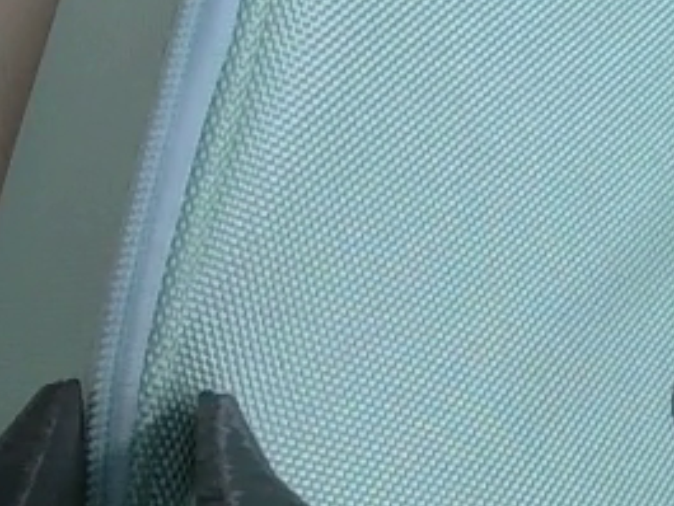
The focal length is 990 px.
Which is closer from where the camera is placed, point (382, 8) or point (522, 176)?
point (382, 8)

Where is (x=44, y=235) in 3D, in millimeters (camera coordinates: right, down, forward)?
(-53, -3, 174)

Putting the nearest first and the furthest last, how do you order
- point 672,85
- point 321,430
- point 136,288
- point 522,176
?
point 136,288 < point 321,430 < point 522,176 < point 672,85

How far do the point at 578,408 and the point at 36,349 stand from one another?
0.334ft

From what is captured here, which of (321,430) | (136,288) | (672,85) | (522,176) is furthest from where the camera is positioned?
(672,85)

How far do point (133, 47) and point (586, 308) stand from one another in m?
0.10

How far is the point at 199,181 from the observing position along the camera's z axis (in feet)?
0.48

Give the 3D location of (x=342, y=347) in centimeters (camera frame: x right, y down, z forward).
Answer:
(0.0, 1.5, 16.4)

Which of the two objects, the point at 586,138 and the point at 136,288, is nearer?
the point at 136,288

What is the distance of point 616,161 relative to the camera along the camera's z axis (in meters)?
0.20

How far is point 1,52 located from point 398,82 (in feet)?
0.34

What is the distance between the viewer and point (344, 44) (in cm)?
16.2

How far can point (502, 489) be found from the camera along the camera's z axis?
0.18m

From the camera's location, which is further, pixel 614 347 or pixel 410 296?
pixel 614 347

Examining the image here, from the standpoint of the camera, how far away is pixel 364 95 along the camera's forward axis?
16.5 centimetres

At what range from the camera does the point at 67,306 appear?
157 mm

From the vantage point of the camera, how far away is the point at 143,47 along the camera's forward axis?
16.0 centimetres

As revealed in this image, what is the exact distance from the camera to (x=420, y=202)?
17.3cm

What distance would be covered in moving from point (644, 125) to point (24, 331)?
0.414 feet

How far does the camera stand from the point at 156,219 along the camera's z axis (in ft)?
0.46

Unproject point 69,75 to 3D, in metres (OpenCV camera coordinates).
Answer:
(-0.052, -0.035, 0.188)

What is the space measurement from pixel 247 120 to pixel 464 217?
0.152 ft
